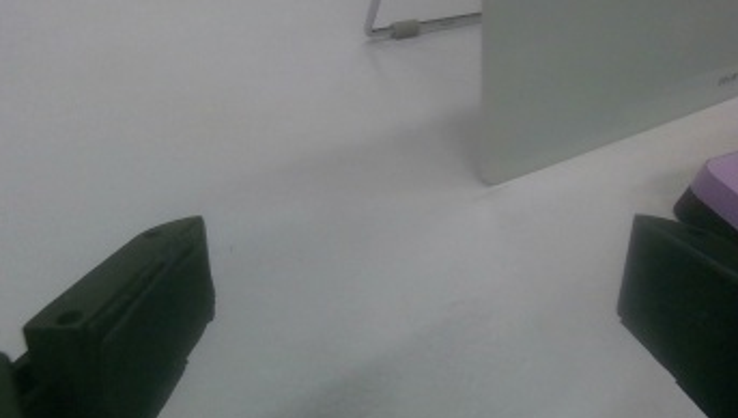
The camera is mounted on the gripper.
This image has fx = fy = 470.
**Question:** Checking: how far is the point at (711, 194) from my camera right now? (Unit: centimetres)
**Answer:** 19.2 centimetres.

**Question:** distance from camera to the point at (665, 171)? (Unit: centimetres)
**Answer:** 23.7 centimetres.

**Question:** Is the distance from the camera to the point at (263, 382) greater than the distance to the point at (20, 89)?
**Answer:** No.

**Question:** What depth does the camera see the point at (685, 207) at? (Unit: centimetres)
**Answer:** 20.3 centimetres.

